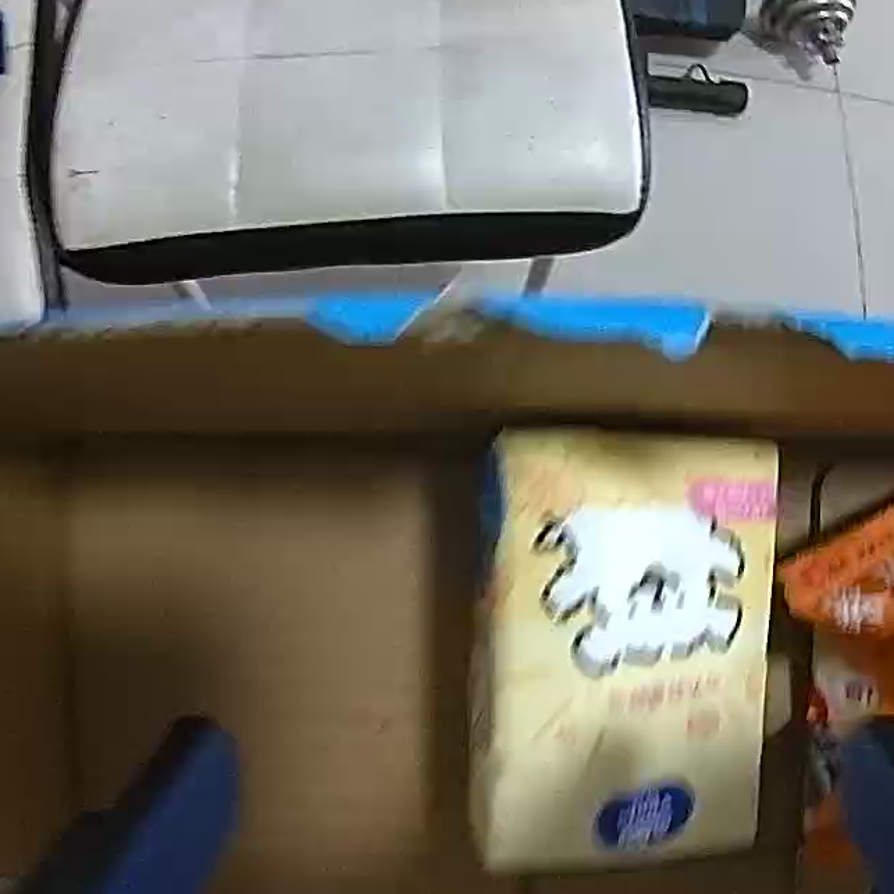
Input: How far does the yellow tissue pack lie from the point of view of this shot? Reply in plain English.
Output: The yellow tissue pack sits about 17.3 cm away.
Input: Is the yellow tissue pack's width bigger than 10 cm? (yes/no)
Output: No
